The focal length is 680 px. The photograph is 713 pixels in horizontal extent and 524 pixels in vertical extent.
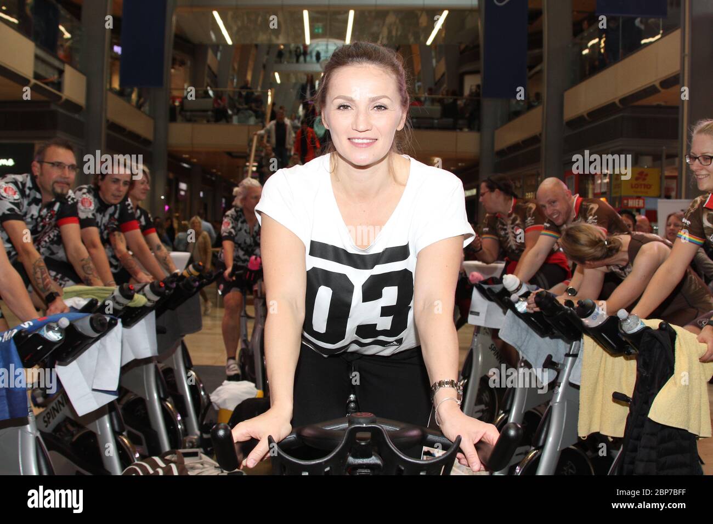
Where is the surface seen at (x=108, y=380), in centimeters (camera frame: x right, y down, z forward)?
(-90, 43, 247)

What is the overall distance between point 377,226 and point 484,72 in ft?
28.4

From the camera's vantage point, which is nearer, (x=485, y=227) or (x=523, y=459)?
(x=523, y=459)

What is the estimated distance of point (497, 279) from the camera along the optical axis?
362 cm

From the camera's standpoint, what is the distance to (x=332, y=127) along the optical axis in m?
1.48

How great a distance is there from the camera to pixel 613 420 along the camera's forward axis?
246 cm

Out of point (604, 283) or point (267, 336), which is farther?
point (604, 283)

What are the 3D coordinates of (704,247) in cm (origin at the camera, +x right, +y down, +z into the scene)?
(171, -7, 332)

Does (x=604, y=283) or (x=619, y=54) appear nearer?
(x=604, y=283)

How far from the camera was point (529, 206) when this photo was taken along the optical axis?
5.09m

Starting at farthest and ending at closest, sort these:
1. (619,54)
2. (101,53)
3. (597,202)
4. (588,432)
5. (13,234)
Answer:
(101,53)
(619,54)
(597,202)
(13,234)
(588,432)

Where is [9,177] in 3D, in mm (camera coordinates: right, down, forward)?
(-1591, -386, 3102)

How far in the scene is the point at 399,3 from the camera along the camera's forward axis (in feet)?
57.8

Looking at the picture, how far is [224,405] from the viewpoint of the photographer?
370 cm

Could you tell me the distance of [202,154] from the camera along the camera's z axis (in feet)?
75.1

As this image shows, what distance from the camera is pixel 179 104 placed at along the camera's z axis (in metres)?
20.4

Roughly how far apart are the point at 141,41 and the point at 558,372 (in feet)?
28.7

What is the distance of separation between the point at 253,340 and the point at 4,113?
1013 cm

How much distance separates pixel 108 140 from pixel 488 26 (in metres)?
10.4

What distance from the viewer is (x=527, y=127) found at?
15.8 metres

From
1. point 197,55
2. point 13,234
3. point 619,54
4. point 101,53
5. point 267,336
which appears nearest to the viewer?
point 267,336

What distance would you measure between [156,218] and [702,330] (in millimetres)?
12793

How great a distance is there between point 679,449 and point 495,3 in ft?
28.7
